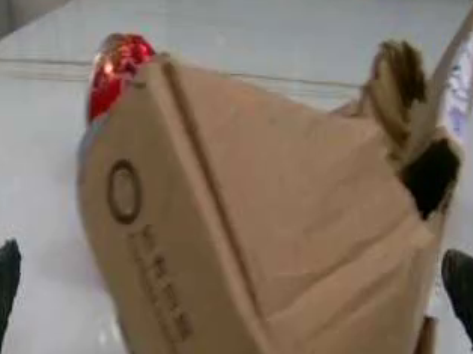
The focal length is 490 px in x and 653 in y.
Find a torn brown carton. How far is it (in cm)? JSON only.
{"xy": [264, 229], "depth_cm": 10.3}
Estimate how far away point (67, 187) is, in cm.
26.4
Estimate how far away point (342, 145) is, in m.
0.113
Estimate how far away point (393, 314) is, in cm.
10.8
